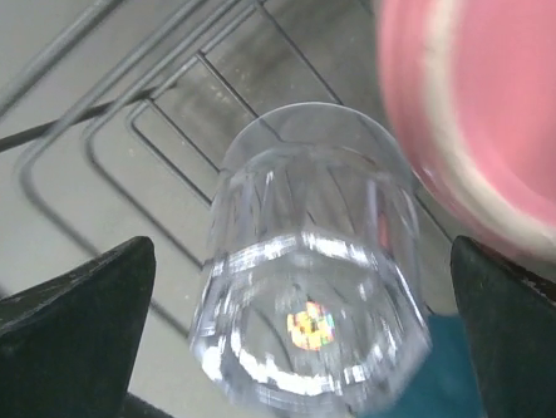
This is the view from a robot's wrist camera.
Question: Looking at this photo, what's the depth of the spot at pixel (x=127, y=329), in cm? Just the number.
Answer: 13.1

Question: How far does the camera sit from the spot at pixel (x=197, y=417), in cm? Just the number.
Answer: 33.3

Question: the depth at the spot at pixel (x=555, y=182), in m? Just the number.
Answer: 0.078

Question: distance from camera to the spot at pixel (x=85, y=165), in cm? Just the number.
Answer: 25.1

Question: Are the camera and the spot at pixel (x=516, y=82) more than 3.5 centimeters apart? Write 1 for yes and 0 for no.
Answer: 1

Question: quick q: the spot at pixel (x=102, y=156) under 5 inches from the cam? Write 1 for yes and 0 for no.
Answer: 0

